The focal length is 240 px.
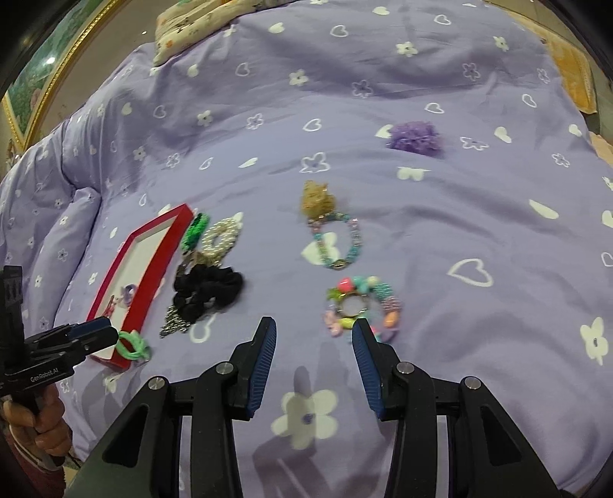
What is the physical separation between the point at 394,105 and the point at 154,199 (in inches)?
23.26

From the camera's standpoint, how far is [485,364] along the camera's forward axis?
11.0cm

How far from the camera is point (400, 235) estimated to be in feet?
0.673

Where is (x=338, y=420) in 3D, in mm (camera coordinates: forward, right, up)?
(119, 16, -95)

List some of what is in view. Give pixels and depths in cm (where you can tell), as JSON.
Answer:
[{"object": "floral pillow", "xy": [191, 23]}, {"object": "purple duvet", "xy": [345, 114], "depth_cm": 38.0}]

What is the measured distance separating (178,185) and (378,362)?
55.8 cm

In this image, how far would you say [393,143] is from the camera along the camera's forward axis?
0.285 m

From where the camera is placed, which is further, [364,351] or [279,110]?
[279,110]

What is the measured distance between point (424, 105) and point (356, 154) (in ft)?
0.741

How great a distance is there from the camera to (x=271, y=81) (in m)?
0.414

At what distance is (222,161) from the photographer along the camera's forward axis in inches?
16.96

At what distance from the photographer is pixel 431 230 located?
194 millimetres

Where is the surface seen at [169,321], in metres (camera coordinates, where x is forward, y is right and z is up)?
(0.232, -0.165, -0.068)

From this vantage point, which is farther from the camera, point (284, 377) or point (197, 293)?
point (197, 293)

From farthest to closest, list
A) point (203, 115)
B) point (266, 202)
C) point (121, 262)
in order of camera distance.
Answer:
point (203, 115)
point (121, 262)
point (266, 202)

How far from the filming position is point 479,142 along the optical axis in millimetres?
248

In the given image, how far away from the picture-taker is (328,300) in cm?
18.8

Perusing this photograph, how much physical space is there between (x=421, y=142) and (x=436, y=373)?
27.0 centimetres
